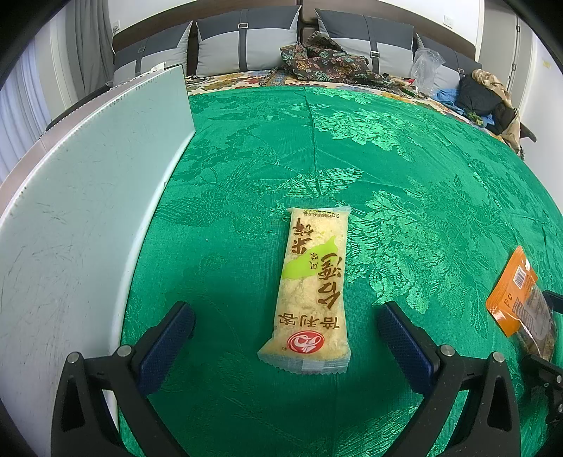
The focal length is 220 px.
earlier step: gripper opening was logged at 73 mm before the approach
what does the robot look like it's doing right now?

it looks like it's lining up its open gripper to pick up the wrapped snack bar.

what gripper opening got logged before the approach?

it was logged at 73 mm.

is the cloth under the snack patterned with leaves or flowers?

yes, it has a leafy floral pattern all over it.

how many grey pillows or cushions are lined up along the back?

there are four grey cushions along the back.

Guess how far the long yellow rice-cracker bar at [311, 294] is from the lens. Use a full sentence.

The range from the camera to the long yellow rice-cracker bar at [311, 294] is 10.3 cm.

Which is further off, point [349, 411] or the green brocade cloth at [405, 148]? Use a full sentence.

Comparing point [349, 411] with the green brocade cloth at [405, 148], the object at greater depth is the green brocade cloth at [405, 148].

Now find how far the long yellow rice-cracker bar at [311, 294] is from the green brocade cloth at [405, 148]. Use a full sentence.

Between the green brocade cloth at [405, 148] and the long yellow rice-cracker bar at [311, 294], the distance is 22.8 cm.

